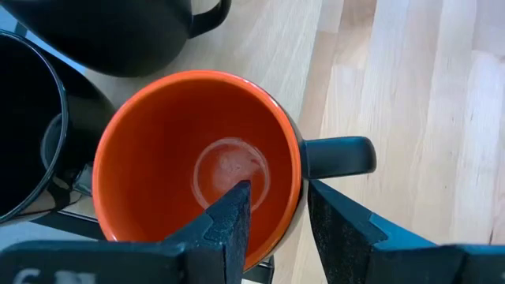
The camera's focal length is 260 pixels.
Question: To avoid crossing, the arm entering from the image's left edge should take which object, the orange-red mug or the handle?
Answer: the orange-red mug

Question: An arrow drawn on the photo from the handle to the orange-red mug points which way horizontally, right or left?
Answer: left

